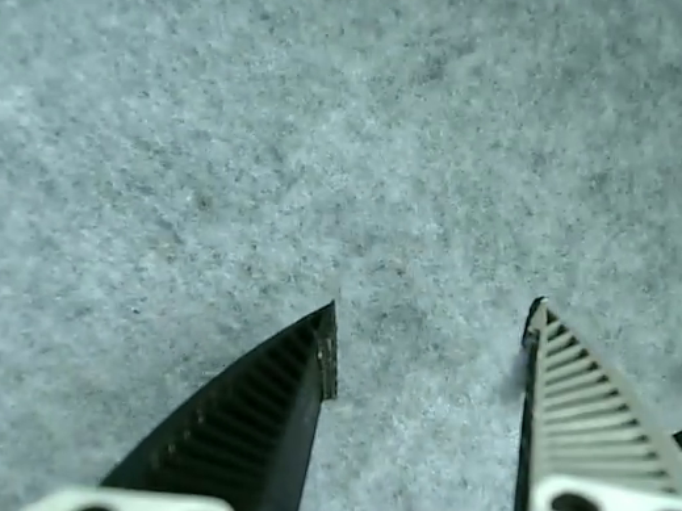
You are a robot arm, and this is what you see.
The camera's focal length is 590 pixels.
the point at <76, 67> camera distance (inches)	5
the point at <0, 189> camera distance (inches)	5
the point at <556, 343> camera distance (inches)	4
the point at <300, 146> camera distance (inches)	5
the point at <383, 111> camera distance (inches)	5
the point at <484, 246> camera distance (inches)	6
